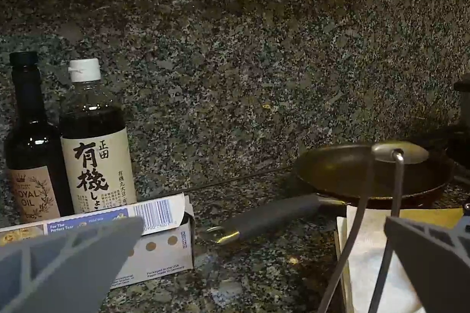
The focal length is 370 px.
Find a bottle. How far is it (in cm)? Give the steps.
Position in the image: (91, 116)
Endpoints: (61, 138), (125, 129)
Size in the image = √((125 - 61)² + (138 - 129)²) = 65 px
Actual size ≈ 6.4 cm
Distance = focal length · actual size / size in the image = 370 · 6.4 / 65 = 36.4 cm
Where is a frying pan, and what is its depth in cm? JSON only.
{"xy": [333, 171], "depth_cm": 53.3}
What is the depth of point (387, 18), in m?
0.664
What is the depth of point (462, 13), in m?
0.760
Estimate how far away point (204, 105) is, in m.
0.535
